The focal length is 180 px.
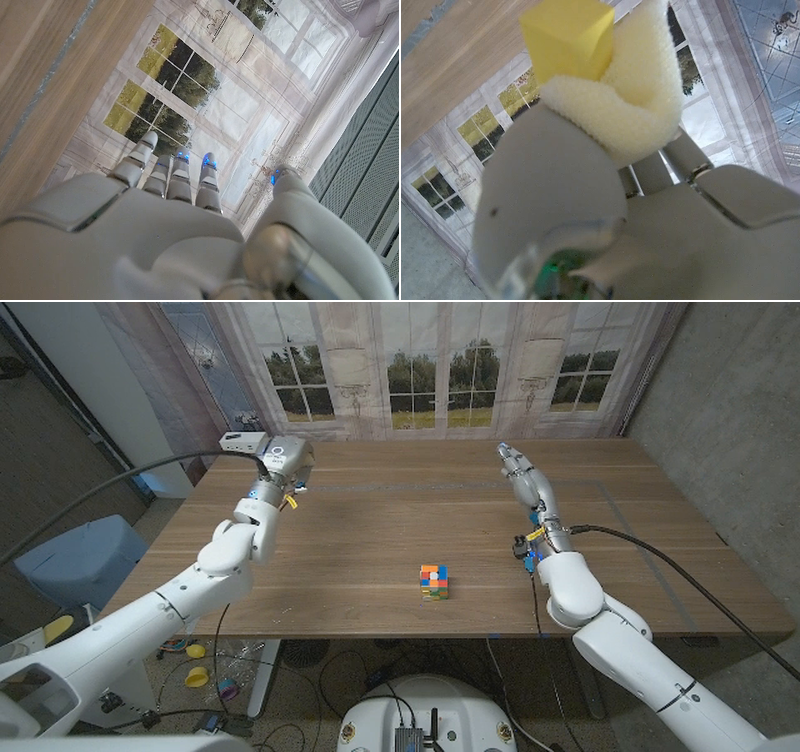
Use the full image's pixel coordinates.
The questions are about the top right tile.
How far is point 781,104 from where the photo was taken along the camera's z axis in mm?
455

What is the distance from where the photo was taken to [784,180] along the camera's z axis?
0.498 m

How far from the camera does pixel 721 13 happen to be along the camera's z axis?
1.455ft

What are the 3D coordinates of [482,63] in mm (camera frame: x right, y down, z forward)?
(-282, -188, 434)

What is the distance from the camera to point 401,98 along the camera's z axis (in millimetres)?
369

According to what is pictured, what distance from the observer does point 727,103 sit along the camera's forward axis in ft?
1.538

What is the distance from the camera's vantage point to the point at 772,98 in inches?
17.95

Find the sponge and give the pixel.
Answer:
[610,84]

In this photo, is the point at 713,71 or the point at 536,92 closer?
the point at 713,71

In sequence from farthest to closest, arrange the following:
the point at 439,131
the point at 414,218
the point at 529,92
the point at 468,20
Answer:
the point at 414,218 → the point at 439,131 → the point at 529,92 → the point at 468,20

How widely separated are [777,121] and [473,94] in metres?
0.820

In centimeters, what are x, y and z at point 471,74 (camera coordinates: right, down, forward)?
(-32.1, -17.1, 45.2)

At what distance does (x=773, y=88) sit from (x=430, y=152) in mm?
1048

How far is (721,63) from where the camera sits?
0.459m

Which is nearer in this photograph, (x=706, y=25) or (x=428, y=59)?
(x=428, y=59)

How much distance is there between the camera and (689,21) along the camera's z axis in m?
0.454

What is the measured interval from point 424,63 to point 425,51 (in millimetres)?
32

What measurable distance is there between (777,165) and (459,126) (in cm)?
93.0
